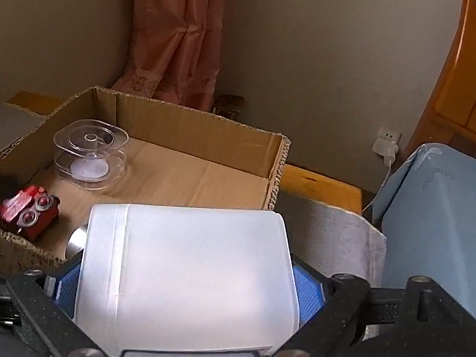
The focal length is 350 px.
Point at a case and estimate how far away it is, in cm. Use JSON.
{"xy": [90, 154], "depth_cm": 35.0}
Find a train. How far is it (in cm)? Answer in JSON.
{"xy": [28, 213], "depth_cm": 29.1}
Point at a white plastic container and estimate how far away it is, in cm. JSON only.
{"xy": [188, 276], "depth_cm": 11.2}
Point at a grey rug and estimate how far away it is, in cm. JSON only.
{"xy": [334, 229], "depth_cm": 38.0}
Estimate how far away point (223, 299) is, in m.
0.107
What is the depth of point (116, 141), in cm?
37.0
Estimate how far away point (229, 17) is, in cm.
106.5
